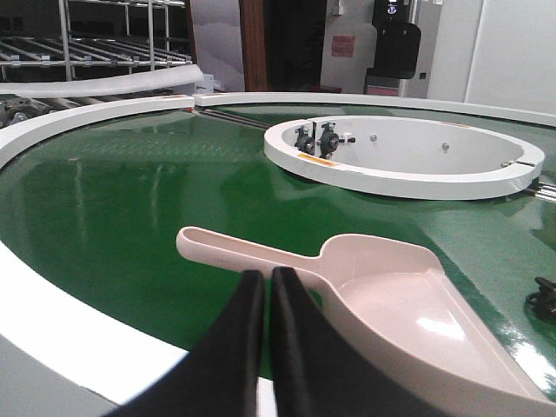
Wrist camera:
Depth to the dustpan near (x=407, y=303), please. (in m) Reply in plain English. The depth of the dustpan near (x=407, y=303) is 0.428 meters.
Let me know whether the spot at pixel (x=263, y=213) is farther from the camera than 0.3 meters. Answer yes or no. Yes.
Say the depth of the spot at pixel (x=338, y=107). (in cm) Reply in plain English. The distance from the camera to the spot at pixel (x=338, y=107) is 170.6 centimeters.
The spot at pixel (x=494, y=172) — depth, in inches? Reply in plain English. From where the picture was taken, the spot at pixel (x=494, y=172) is about 29.5 inches away.
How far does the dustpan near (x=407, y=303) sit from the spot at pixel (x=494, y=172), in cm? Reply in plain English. The dustpan near (x=407, y=303) lies at a distance from the spot at pixel (x=494, y=172) of about 43.5 centimeters.
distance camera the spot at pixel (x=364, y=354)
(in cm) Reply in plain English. From where the picture was taken, the spot at pixel (x=364, y=354) is about 30.8 centimeters away.
